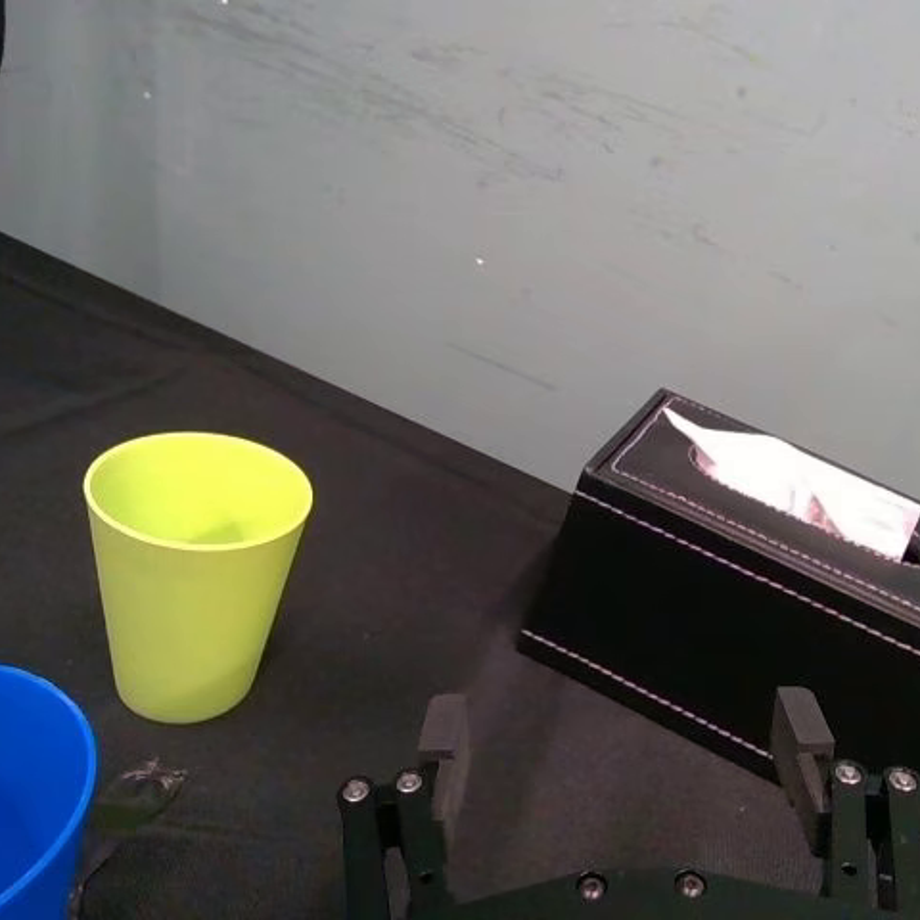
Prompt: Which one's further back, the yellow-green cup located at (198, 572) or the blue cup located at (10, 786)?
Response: yellow-green cup

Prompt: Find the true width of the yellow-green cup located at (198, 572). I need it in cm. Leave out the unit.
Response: 6

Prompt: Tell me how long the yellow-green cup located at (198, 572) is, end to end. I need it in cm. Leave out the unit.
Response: 10

